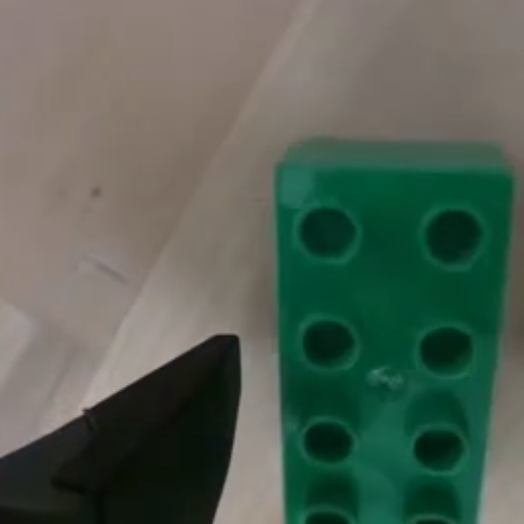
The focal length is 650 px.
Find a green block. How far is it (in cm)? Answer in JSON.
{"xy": [390, 348], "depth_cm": 9.8}
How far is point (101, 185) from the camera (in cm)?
11.3
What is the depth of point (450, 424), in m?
0.10
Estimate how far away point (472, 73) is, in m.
0.10
